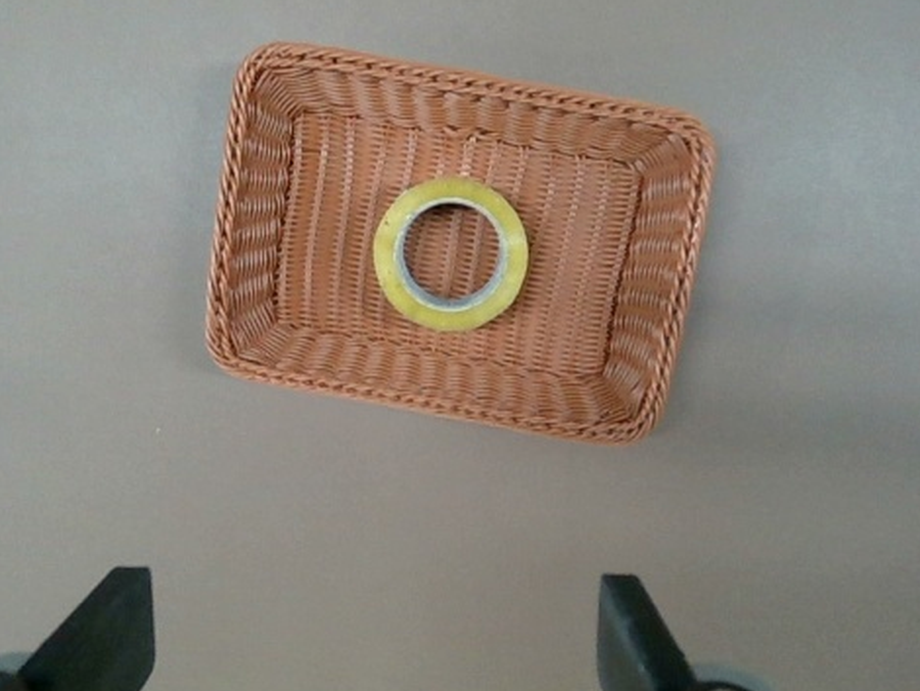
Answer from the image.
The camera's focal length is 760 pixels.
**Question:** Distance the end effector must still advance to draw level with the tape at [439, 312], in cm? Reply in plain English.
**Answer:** The along-axis distance from the fingertips to the tape at [439, 312] works out to 40.8 cm.

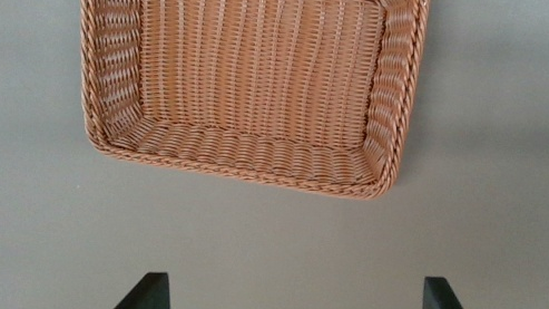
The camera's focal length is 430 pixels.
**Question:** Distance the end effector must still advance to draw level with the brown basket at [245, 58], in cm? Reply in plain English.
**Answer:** The along-axis distance from the fingertips to the brown basket at [245, 58] works out to 34.2 cm.

